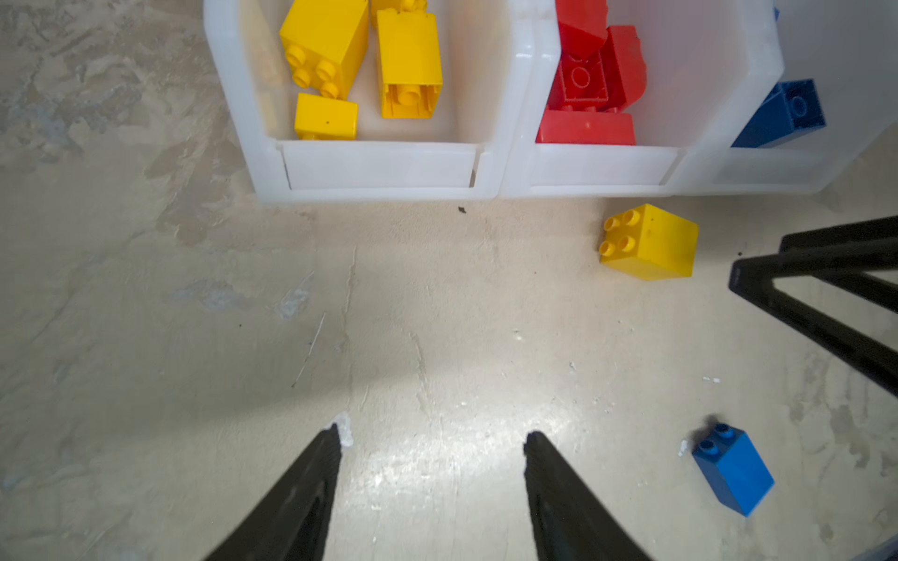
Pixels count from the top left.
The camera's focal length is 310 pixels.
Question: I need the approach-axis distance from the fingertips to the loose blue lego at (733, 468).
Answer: 6.1 centimetres

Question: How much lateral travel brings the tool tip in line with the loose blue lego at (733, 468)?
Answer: right 18.5 centimetres

